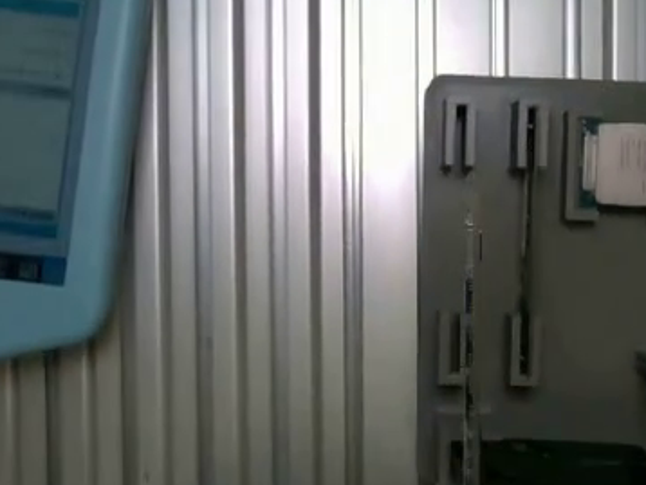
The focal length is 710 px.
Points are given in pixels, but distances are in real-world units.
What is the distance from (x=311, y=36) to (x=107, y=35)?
0.101m

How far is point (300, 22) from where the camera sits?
15.08 inches

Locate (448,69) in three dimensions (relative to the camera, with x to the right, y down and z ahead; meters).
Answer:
(0.067, -0.093, 0.377)

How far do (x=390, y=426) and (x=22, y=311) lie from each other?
19.3 cm

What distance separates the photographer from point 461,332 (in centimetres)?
36.8

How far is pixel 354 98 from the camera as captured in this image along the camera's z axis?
15.09 inches

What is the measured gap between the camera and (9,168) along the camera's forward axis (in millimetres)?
363

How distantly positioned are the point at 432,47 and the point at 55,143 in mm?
197

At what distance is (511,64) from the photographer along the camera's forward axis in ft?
1.225

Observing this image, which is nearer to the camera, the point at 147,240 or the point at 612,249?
the point at 612,249

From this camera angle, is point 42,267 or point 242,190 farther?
point 242,190

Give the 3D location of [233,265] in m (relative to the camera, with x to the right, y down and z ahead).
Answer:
(-0.047, 0.013, 0.389)

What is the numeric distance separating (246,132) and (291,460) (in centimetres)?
17.8

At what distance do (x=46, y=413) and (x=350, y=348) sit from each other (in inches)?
6.54

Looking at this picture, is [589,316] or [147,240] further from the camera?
[147,240]

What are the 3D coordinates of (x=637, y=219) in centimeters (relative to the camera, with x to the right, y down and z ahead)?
(16.8, -1.3, 36.2)

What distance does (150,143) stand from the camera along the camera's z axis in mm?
391

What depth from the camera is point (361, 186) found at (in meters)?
0.382

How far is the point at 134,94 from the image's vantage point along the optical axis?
0.361 metres

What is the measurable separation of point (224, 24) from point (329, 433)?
226mm

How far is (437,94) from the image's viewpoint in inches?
14.70
